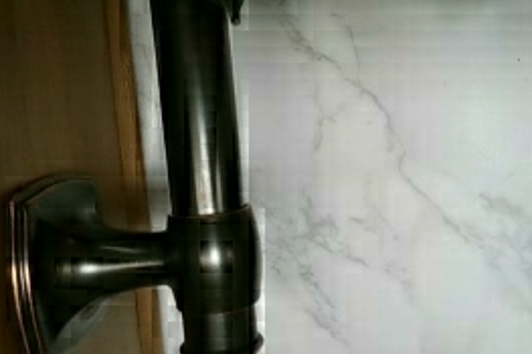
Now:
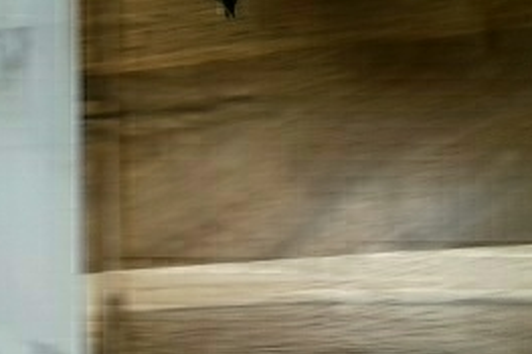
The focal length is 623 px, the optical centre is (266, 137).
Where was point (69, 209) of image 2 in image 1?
[531, 60]
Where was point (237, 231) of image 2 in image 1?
out of view
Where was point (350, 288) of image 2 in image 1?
out of view
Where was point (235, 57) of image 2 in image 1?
out of view
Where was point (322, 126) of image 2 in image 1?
out of view
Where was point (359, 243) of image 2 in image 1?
out of view
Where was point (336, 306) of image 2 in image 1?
out of view
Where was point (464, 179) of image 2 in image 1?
out of view
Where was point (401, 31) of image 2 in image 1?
out of view
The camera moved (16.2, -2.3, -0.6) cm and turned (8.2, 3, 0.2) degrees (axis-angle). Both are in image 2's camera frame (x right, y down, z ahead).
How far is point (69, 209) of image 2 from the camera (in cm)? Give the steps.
In image 1: (531, 60)
Lens distortion: small
Without the rotation = (531, 60) rotated by (-8.2, -3, -0.2) degrees = (491, 149)
Disparity in x = 491 - 69 = 422 px
Pixels from centre = 491 - 266 = 225 px
Depth = (focal length × move right - pixels from centre × move ahead) / disparity = (623 × 16.2 - 225 × (-0.6)) / 422 = (10092.6 - (-135)) / 422 = 10227.6 / 422 = 24.2 cm
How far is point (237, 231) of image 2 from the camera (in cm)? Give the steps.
In image 1: out of view, so can't triangulate
Depth by eye ≈ 22.0 cm
